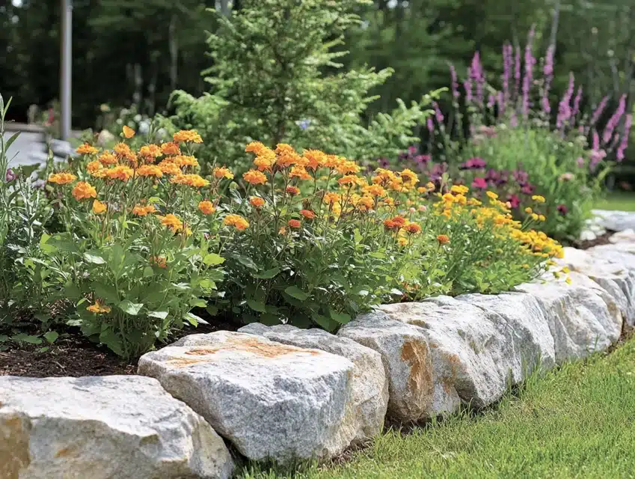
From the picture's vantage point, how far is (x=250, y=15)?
615 centimetres

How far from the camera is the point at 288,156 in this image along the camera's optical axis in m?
3.14

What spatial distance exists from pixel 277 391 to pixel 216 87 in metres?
4.60

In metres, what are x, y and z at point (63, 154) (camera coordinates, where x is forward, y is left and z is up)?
(10.41, 3.52, 1.18)

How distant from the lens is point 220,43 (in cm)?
607

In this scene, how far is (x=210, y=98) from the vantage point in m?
6.31

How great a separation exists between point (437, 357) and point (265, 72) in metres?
3.47

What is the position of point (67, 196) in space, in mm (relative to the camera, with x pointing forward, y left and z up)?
(3635, 1208, 208)

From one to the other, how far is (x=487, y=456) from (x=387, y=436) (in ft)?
1.35

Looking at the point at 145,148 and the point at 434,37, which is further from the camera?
the point at 434,37

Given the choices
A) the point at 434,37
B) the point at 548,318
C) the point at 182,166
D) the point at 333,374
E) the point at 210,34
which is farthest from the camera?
the point at 434,37

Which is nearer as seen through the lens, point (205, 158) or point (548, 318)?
point (548, 318)

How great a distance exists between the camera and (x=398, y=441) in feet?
9.70

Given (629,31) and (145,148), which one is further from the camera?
(629,31)

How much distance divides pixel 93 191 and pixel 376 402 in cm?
136

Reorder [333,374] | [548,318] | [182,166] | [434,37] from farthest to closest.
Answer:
[434,37], [548,318], [182,166], [333,374]

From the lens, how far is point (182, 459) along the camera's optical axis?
7.59 feet

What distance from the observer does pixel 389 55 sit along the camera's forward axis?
68.9ft

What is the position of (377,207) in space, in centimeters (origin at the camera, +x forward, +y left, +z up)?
(369, -29, 16)

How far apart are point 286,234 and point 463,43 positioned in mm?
19707

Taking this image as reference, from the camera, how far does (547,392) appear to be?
3.61 metres

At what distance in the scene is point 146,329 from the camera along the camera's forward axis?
2.95 meters

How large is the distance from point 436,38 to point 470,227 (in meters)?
17.5
